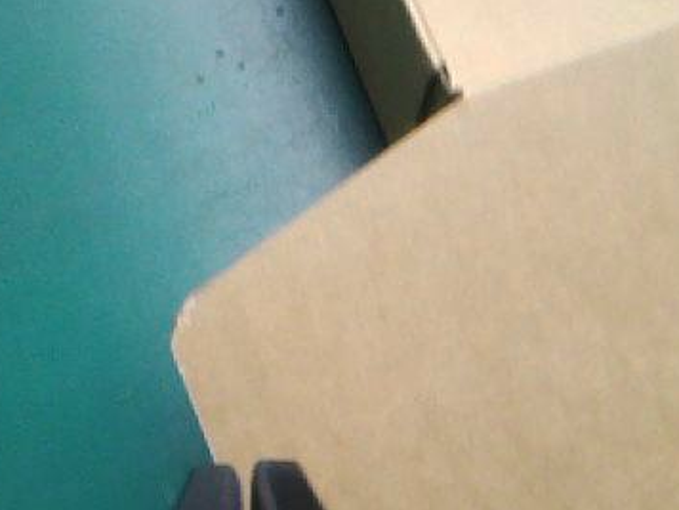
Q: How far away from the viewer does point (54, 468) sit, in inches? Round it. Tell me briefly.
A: From the viewpoint of this photo, point (54, 468) is 13 in away.
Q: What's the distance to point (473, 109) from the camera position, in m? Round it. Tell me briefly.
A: In camera coordinates, point (473, 109) has a depth of 0.26 m.
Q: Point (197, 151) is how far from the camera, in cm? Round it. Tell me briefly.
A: Point (197, 151) appears at a camera distance of 36 cm.
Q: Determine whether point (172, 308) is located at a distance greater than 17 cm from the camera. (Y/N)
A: Y
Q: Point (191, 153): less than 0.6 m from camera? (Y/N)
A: Y
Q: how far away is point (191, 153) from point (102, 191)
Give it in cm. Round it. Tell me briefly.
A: The distance from point (102, 191) to point (191, 153) is 4 cm.
